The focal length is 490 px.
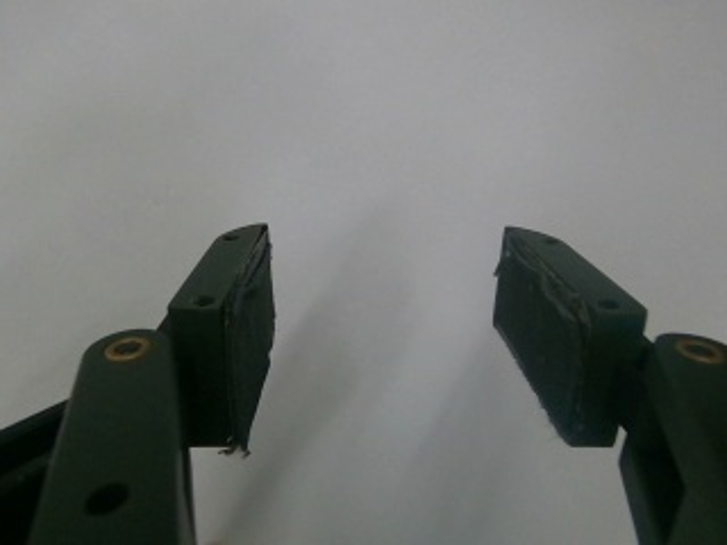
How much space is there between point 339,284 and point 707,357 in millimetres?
97

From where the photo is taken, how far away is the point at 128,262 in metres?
0.143

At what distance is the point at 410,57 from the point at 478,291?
86 millimetres

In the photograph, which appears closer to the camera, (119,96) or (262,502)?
(262,502)

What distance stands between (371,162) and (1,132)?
11.4 cm

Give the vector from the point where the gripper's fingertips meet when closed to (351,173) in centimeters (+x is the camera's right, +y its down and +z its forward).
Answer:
(-0.7, -2.8, 5.3)

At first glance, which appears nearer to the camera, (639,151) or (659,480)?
(659,480)

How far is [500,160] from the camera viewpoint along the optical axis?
0.556 feet

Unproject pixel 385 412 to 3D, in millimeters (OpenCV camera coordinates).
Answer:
(6, 41, 143)

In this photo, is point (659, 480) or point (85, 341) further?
point (85, 341)

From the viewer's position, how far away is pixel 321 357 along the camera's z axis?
5.69 inches

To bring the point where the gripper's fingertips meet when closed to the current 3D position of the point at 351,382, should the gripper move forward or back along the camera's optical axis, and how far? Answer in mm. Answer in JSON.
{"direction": "forward", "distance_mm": 36}

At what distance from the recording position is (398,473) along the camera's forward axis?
0.139 meters

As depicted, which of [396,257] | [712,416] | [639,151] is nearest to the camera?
[712,416]

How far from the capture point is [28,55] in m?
0.155

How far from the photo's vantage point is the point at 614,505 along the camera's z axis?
14.6cm

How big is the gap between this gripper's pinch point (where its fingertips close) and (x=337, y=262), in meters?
0.046

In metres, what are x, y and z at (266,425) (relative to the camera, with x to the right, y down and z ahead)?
(-0.027, 0.043, 0.138)

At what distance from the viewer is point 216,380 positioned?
0.076 metres

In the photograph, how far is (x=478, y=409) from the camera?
147 millimetres

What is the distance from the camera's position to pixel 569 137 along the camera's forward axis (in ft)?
0.577

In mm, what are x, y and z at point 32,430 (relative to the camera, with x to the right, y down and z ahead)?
(-46, 22, 68)

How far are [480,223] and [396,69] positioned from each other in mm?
62

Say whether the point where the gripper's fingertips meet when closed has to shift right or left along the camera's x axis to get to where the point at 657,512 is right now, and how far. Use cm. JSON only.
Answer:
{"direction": "right", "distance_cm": 3.6}

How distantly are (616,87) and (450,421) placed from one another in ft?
0.452

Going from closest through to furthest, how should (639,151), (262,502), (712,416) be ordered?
(712,416) → (262,502) → (639,151)
